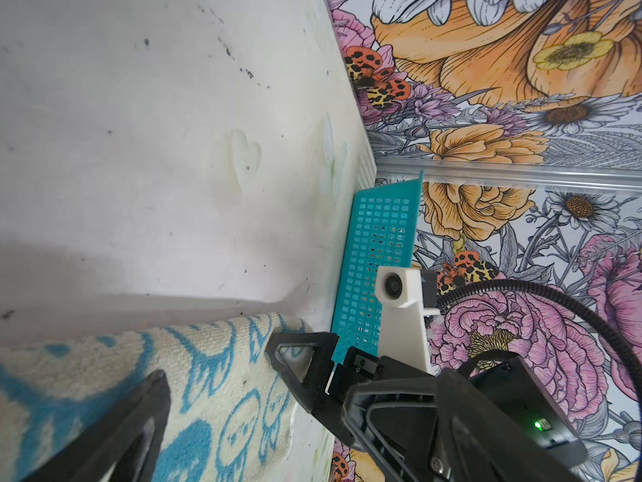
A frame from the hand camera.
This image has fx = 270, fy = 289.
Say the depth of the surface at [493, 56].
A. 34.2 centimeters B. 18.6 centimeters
A
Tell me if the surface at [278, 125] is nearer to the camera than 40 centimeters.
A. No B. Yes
B
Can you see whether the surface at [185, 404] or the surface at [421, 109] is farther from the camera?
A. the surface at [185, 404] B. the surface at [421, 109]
B
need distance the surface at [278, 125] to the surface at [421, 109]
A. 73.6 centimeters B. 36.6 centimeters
B
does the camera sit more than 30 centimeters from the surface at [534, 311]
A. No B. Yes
B
